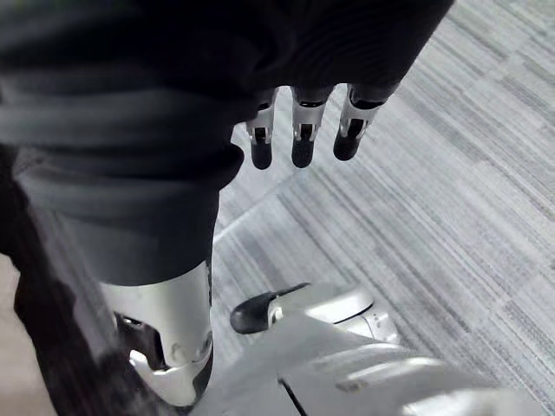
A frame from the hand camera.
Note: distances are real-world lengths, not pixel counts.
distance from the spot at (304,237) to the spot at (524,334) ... 490 mm
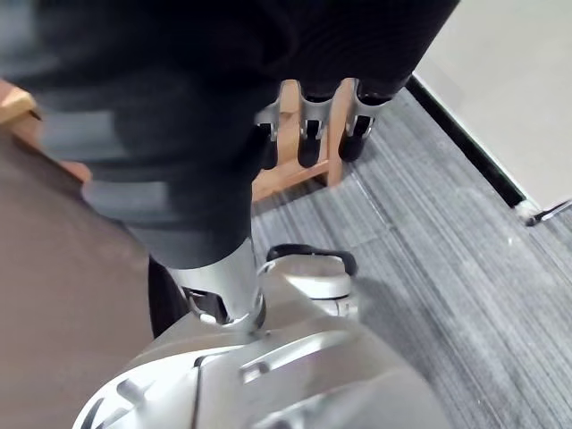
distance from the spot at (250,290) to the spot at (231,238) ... 32 mm
